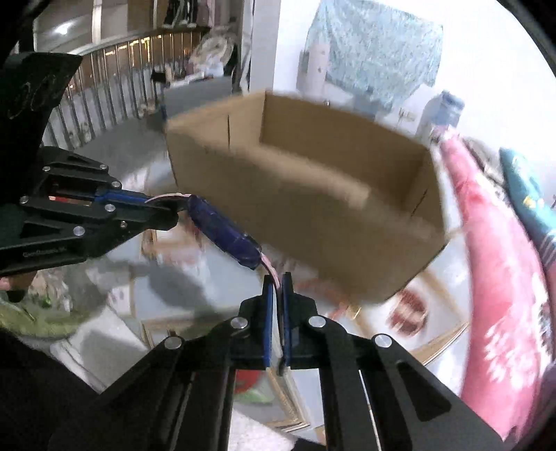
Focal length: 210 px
Q1. Could you figure out which of point (350, 222) and the patterned desk @ (195, 291) is farther away?
A1. The patterned desk @ (195, 291).

Q2. the depth at point (312, 58), in mm?
A2. ~1574 millimetres.

Q3. If you measured straight from the patterned desk @ (195, 291) to point (312, 58) with a ruler, what would you get, in mm?
A3. ~2259 millimetres.

Q4. Let me know the depth of point (356, 270). I need it in mm.
A4. ~181 millimetres.

Q5. Find the distance between point (135, 85) and point (146, 221). I need it in mm.
A5. ~2719 millimetres.

Q6. Which is farther away in this picture, point (413, 230) or point (135, 85)?
A6. Point (135, 85).

Q7. How far does the camera sit from point (371, 269), in mm?
A7. ~169 millimetres.

